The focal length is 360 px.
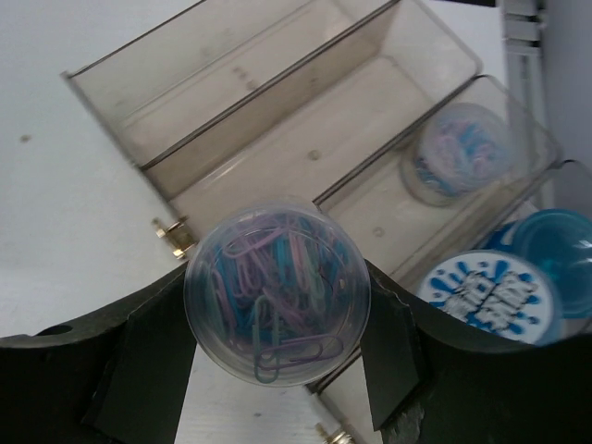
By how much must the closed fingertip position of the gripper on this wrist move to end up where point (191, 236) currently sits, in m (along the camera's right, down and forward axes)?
(-0.059, -0.011, 0.074)

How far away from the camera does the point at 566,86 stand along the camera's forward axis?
33.7cm

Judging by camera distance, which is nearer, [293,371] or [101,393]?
[101,393]

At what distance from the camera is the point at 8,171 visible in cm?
26.7

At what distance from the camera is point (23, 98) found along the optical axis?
0.281m

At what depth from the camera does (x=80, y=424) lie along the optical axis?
0.066 meters

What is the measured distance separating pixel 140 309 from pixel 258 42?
0.280 meters

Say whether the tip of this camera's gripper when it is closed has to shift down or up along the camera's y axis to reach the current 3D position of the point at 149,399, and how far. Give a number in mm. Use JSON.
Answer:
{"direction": "down", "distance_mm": 27}

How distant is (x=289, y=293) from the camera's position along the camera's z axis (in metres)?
0.111

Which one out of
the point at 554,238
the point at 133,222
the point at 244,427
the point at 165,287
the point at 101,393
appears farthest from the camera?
the point at 133,222

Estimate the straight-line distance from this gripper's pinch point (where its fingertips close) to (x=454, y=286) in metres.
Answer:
0.095

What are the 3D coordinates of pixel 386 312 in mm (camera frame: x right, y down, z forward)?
(25, 23, 99)

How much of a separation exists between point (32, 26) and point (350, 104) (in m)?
0.269

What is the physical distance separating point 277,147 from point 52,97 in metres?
0.182

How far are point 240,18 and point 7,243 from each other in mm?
240

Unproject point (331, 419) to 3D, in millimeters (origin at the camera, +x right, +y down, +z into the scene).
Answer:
(24, 131, 245)

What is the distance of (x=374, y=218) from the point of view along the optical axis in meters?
0.279

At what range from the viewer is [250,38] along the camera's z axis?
30.6cm

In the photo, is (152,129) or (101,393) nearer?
(101,393)

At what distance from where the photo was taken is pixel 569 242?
8.36 inches

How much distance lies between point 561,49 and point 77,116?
443 millimetres

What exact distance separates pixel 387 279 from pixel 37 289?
9.81 inches

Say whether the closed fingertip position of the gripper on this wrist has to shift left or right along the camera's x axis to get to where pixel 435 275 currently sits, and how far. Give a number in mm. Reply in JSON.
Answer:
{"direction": "right", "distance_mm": 81}

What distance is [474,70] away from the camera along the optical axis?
0.252 m

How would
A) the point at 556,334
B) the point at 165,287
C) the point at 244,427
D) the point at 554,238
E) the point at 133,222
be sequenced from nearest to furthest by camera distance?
the point at 165,287 < the point at 556,334 < the point at 554,238 < the point at 244,427 < the point at 133,222

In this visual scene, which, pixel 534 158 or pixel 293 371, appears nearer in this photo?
pixel 293 371

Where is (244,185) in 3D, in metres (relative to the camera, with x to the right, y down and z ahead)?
(-0.039, -0.032, 0.277)
